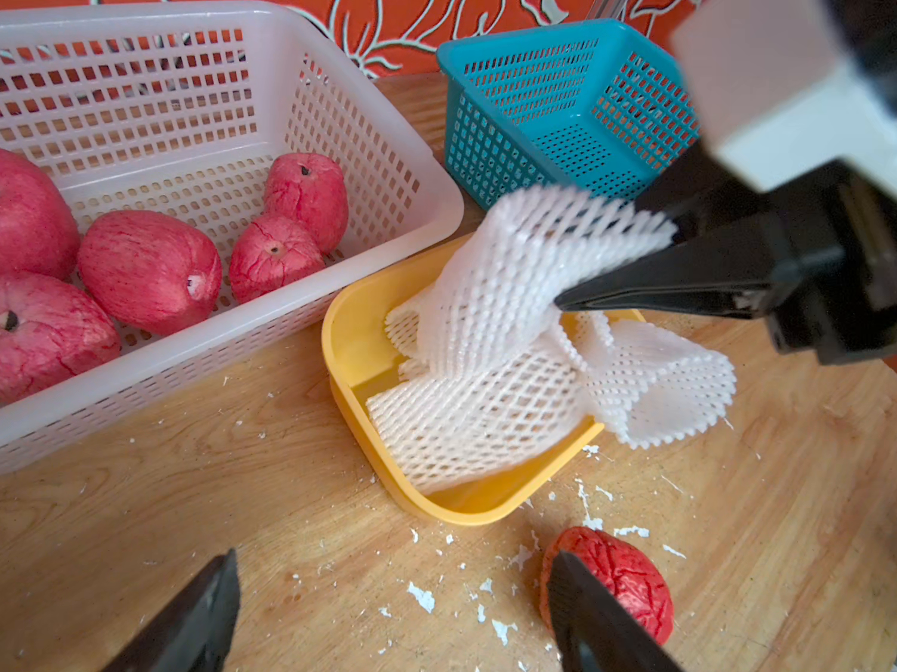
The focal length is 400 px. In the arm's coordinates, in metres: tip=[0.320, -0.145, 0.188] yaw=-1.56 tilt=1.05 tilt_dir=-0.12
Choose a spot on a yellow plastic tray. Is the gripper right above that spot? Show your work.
Yellow plastic tray: at (361, 356)
Where the gripper would land: (330, 600)
Error right in the image ≈ 0.010 m
Error up in the image ≈ 0.148 m
Image right, in the arm's axes = (cos(yaw), sin(yaw)) = (cos(-1.56), sin(-1.56)) = (0.011, -1.000)
Image up, in the arm's axes = (-sin(yaw), cos(yaw)) = (1.000, 0.011)
Move = error right × image right + error up × image up = 0.010 × (0.011, -1.000) + 0.148 × (1.000, 0.011) = (0.148, -0.008) m
Target = tip + move = (0.320, -0.145) + (0.148, -0.008) = (0.468, -0.153) m
Distance to move = √(0.148² + (-0.008)²) = 0.148 m
Lined up (within 0.02 m)? 0.148 ≥ 0.02, so no
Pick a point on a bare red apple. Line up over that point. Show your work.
Bare red apple: at (150, 262)
Where the gripper would land: (330, 600)
Error right in the image ≈ -0.123 m
Error up in the image ≈ 0.154 m
Image right, in the arm's axes = (cos(yaw), sin(yaw)) = (cos(-1.56), sin(-1.56)) = (0.011, -1.000)
Image up, in the arm's axes = (-sin(yaw), cos(yaw)) = (1.000, 0.011)
Move = error right × image right + error up × image up = -0.123 × (0.011, -1.000) + 0.154 × (1.000, 0.011) = (0.153, 0.125) m
Target = tip + move = (0.320, -0.145) + (0.153, 0.125) = (0.473, -0.020) m
Distance to move = √(0.153² + 0.125²) = 0.198 m
Lined up to begin with (within 0.02 m)? 0.198 ≥ 0.02, so no
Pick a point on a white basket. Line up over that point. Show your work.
White basket: at (154, 102)
Where the gripper would land: (330, 600)
Error right in the image ≈ -0.173 m
Error up in the image ≈ 0.317 m
Image right, in the arm's axes = (cos(yaw), sin(yaw)) = (cos(-1.56), sin(-1.56)) = (0.011, -1.000)
Image up, in the arm's axes = (-sin(yaw), cos(yaw)) = (1.000, 0.011)
Move = error right × image right + error up × image up = -0.173 × (0.011, -1.000) + 0.317 × (1.000, 0.011) = (0.315, 0.176) m
Target = tip + move = (0.320, -0.145) + (0.315, 0.176) = (0.635, 0.031) m
Distance to move = √(0.315² + 0.176²) = 0.361 m
Lined up to begin with (within 0.02 m)? 0.361 ≥ 0.02, so no
